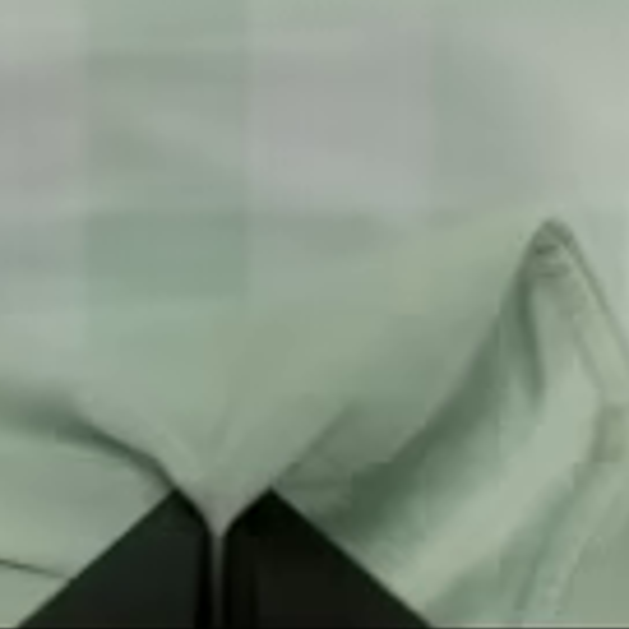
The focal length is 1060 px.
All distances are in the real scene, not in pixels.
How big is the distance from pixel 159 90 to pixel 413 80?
0.059 m

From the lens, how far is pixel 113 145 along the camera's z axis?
249 mm

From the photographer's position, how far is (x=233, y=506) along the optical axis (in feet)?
0.591

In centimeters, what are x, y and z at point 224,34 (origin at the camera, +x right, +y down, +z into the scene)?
(-2.1, -6.4, 24.0)

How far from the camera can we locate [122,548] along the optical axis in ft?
0.511

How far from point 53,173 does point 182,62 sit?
42 millimetres

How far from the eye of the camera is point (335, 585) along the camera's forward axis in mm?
146

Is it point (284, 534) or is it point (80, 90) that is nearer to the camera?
point (284, 534)

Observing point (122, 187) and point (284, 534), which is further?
point (122, 187)

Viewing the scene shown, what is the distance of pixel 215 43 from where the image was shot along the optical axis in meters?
0.241

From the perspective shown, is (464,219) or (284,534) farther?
(464,219)

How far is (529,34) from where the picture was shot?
8.98 inches

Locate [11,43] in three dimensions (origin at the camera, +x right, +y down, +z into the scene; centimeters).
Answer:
(-7.3, -6.5, 24.9)

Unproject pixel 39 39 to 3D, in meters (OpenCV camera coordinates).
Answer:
(-0.066, -0.066, 0.248)

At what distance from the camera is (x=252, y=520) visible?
17.0 cm

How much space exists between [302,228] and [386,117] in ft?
0.101

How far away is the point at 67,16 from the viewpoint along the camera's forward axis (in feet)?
0.807

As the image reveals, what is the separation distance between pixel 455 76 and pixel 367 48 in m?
0.020

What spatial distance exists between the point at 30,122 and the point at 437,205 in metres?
0.099

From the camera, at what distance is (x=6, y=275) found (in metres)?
0.259

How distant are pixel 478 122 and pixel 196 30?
67 millimetres
